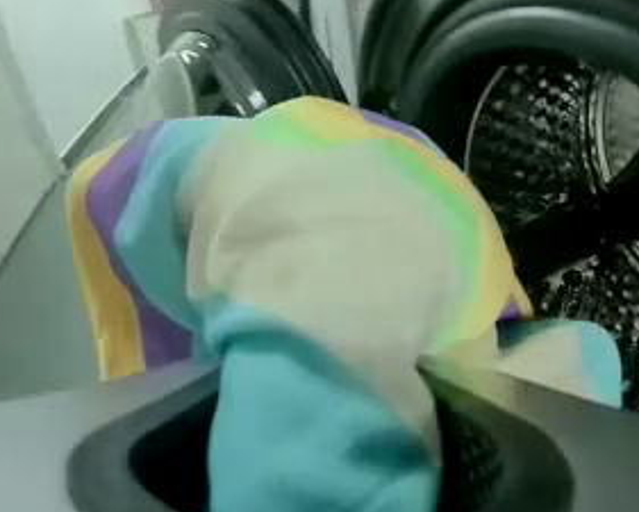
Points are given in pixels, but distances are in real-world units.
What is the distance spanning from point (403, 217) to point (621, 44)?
0.356 feet

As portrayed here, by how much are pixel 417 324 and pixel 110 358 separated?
5.21 inches

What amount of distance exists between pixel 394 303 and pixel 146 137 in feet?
0.417

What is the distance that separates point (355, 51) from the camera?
321 millimetres

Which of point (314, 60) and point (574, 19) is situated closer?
point (574, 19)

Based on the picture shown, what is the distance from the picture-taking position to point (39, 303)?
38.05 inches

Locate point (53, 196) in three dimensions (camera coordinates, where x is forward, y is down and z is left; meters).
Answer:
(1.498, -0.249, 1.371)

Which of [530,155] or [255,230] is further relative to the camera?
[530,155]

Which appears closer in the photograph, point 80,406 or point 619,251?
point 80,406

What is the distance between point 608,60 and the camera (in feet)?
0.308

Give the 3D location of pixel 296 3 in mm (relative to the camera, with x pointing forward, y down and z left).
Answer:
(629, -557, 55)

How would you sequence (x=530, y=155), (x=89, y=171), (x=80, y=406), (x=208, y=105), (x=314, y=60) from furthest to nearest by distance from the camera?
(x=530, y=155)
(x=208, y=105)
(x=314, y=60)
(x=89, y=171)
(x=80, y=406)

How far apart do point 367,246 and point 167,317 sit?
88mm

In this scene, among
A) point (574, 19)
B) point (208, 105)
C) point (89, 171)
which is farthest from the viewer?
point (208, 105)

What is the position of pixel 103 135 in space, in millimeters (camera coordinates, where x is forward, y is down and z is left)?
(2126, -810, 1569)

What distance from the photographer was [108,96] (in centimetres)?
247.9

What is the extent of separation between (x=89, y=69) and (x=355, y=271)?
3.092m

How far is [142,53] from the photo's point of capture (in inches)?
132.26

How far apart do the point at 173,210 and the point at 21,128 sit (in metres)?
1.927

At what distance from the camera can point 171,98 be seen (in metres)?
0.405

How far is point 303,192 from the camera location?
0.099 meters

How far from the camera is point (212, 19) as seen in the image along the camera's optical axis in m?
0.348

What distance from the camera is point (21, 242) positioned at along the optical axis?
4.041 ft
